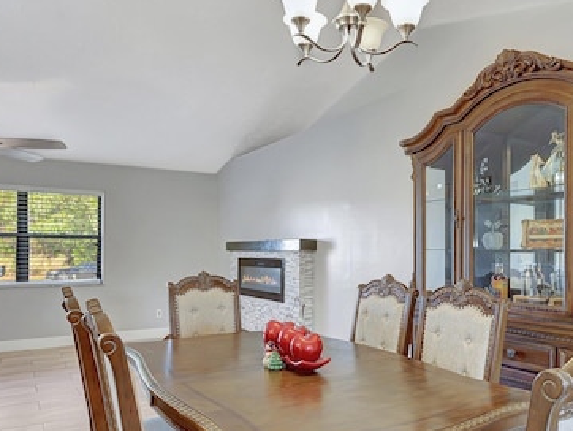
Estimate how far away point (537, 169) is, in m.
2.81
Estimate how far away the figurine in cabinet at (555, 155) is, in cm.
268.3
